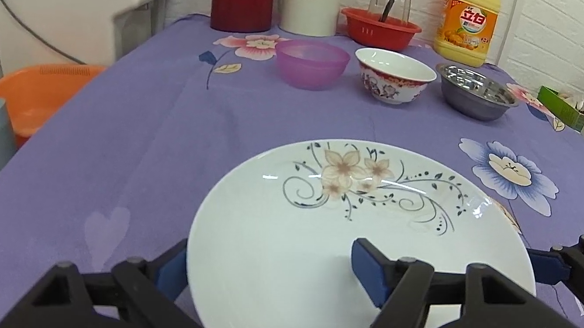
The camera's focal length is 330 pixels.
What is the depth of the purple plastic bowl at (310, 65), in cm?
41.5
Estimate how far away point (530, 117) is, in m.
0.485
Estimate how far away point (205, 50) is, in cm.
48.6
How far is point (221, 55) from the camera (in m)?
0.477
